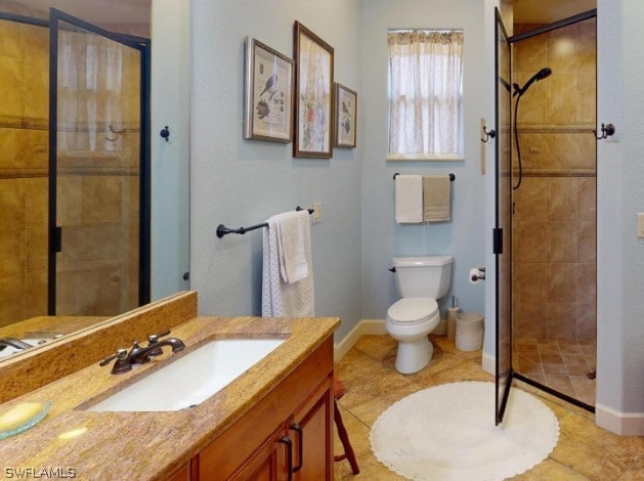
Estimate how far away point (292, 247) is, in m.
2.19
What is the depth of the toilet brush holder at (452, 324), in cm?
370.5
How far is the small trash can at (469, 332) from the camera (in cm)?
348.3
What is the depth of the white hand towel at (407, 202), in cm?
365.4
